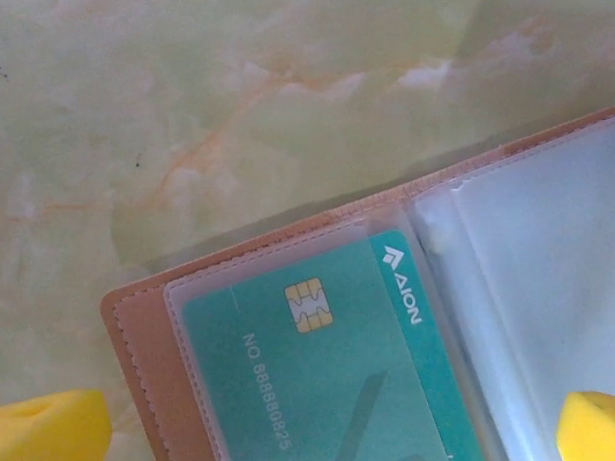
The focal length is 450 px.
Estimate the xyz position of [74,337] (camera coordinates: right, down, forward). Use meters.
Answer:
(-0.058, 0.027, 0.114)

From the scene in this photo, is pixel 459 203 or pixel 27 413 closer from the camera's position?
pixel 27 413

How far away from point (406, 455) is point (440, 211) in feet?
0.19

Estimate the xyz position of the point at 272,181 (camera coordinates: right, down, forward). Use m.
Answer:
(-0.009, -0.012, 0.115)

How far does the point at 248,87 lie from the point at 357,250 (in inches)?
2.01

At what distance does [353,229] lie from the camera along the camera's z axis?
106 mm

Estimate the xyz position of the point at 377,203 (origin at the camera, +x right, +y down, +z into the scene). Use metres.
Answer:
(0.017, -0.007, 0.111)

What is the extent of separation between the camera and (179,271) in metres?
0.11

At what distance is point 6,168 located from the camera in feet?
0.39

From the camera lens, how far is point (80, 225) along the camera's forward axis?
116 millimetres

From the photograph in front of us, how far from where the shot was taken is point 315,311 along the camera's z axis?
10.3 centimetres

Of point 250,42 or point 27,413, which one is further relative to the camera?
point 250,42

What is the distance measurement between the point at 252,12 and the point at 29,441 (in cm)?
10.6

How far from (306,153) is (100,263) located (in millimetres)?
58

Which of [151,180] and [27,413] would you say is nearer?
[27,413]

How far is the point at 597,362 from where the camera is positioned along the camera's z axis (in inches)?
4.10

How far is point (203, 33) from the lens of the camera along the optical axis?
0.392ft

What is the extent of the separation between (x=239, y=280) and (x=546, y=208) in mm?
77

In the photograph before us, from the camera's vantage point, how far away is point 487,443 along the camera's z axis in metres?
0.10

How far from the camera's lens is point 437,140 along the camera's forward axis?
0.12 meters
